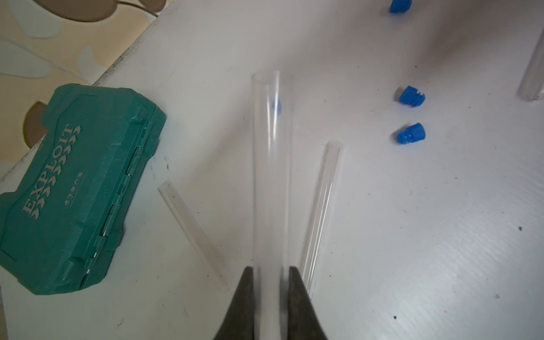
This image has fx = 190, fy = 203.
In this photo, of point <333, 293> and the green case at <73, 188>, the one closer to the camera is point <333, 293>.
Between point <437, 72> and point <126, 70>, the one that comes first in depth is point <437, 72>.
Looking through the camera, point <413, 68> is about 213 mm away.
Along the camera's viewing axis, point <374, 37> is 237 mm out.
